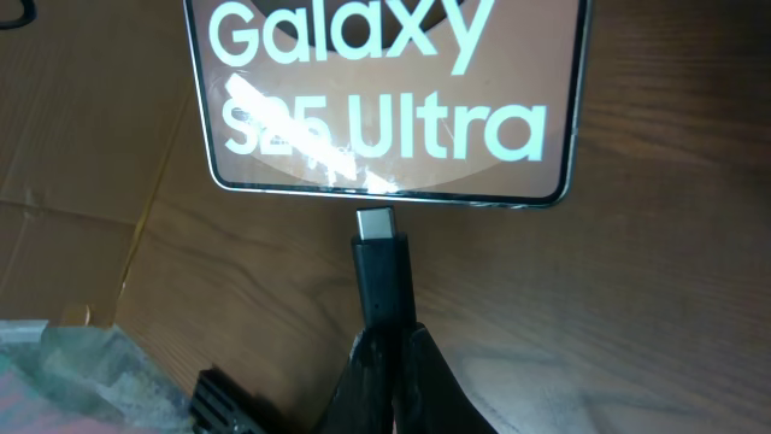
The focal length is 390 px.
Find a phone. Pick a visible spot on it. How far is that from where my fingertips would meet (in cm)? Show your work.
Where the fingertips would meet: at (381, 359), depth ≈ 9.5 cm
Phone: at (400, 100), depth ≈ 7.3 cm
Forward = object depth − fingertip depth = 7.3 − 9.5 = -2.2 cm
Right of the fingertips ≈ 0.4 cm
Down from the fingertips ≈ -5.6 cm
Distance = √(forward² + right² + down²) = √((-2.2)² + 0.4² + (-5.6)²) = 6.0 cm
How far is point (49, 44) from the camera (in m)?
0.639
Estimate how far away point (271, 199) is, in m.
0.582
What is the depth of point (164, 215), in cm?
75.8
